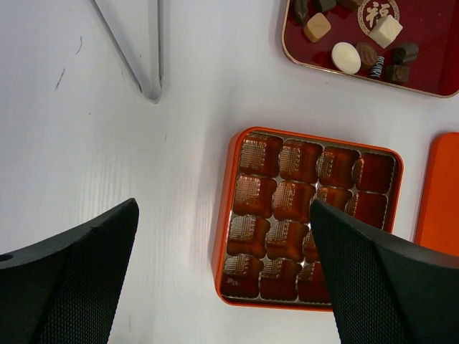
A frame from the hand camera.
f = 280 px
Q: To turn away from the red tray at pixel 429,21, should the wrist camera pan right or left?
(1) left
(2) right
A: (1)
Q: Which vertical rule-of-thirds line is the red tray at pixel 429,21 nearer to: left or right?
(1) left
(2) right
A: (2)
